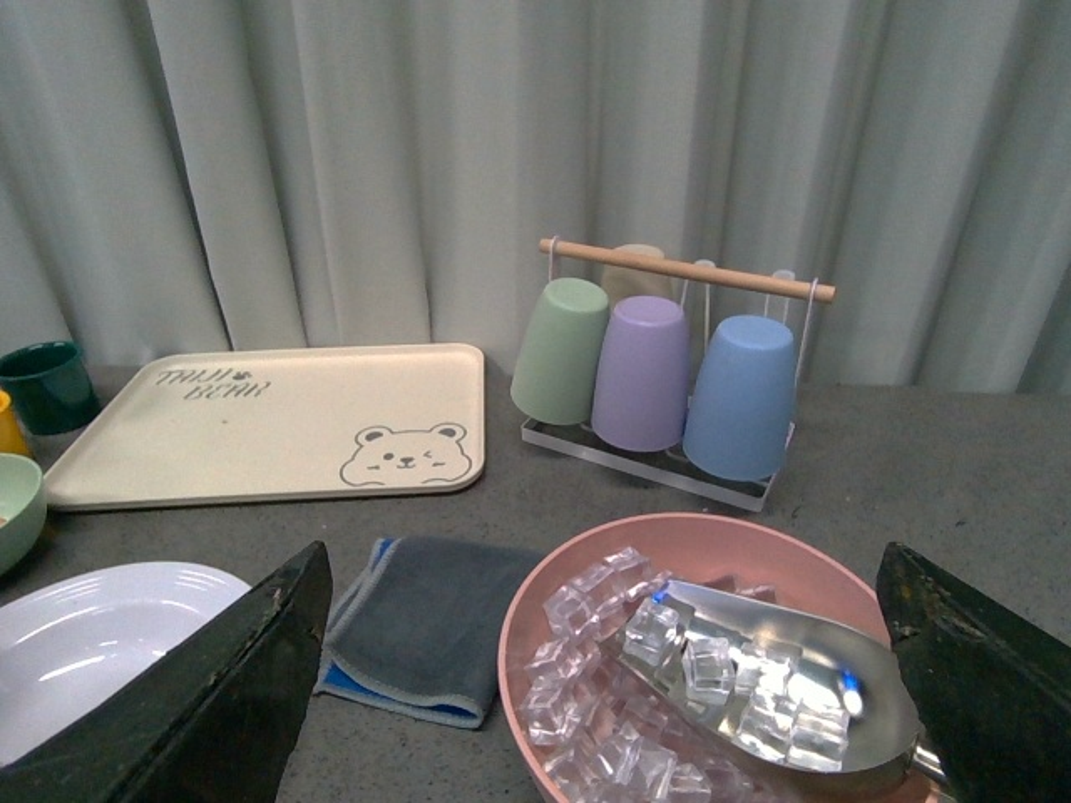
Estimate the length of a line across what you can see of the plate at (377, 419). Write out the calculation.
Physical size: about 38.6 cm
Edge pixels: (80, 435), (483, 414)
Size in pixels = sqrt((483 - 80)^2 + (435 - 414)^2) = 404 px
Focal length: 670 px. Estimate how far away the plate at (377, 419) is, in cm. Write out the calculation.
Depth = focal length * physical size / size in pixels = 670 * 38.6 / 404 = 64.0 cm
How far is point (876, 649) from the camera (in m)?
0.30
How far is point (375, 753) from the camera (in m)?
0.37
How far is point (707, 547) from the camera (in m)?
0.39
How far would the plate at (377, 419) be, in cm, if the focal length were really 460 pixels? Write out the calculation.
Depth = focal length * physical size / size in pixels = 460 * 38.6 / 404 = 44.0 cm
